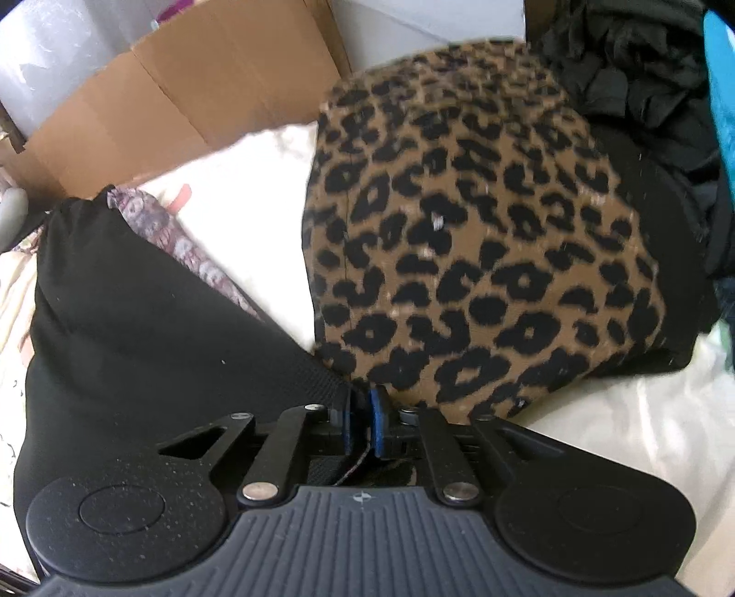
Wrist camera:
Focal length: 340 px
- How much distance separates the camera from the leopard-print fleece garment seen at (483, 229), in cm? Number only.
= 15.8
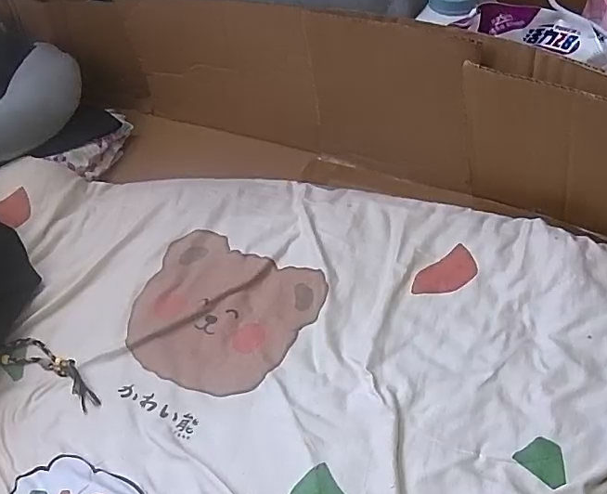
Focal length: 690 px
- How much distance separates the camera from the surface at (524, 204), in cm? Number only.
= 81.6
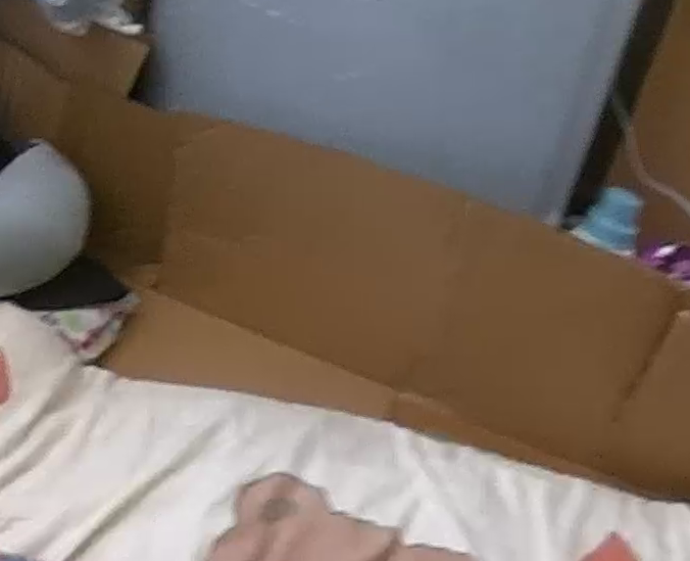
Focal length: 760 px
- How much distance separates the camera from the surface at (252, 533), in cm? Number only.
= 55.0
